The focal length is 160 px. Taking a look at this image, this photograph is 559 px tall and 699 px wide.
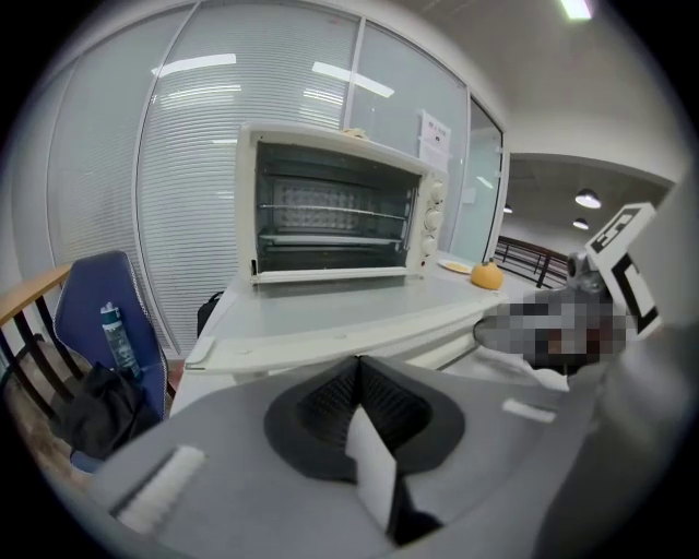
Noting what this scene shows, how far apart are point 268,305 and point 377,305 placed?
0.160m

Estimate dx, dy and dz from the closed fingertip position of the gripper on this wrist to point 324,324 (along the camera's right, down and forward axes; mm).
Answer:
(-38, 3, 79)

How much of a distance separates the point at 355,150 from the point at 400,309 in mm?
267

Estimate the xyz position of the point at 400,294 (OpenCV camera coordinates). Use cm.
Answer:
(9.3, 3.1, 29.7)

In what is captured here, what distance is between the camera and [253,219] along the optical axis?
0.723ft

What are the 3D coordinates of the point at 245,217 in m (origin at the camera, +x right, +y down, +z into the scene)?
(-0.156, -0.089, 0.212)

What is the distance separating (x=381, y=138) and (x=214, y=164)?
0.873 m

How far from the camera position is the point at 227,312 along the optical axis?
187 mm

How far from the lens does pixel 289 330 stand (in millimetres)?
171

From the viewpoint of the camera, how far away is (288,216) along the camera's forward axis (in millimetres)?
440

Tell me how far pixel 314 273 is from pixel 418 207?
254mm

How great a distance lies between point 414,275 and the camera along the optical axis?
415 millimetres

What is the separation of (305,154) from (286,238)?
0.491 ft

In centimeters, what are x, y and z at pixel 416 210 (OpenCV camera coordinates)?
(14.1, -14.4, 32.1)

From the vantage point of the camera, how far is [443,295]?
0.314m

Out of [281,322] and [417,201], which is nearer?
[281,322]

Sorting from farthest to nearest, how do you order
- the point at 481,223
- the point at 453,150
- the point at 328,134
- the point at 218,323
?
the point at 481,223
the point at 453,150
the point at 328,134
the point at 218,323

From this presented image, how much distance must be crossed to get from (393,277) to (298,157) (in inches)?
12.46

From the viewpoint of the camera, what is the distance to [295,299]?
240 mm

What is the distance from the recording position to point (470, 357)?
16.1cm

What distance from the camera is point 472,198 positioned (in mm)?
1292

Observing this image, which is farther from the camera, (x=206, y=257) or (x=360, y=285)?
(x=206, y=257)

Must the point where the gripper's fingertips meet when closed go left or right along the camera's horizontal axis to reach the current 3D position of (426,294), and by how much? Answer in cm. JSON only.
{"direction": "right", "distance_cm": 14.4}

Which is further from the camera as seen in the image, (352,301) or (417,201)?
(417,201)

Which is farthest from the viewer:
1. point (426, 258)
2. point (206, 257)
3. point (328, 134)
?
point (206, 257)

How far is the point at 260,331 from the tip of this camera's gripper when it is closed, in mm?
120
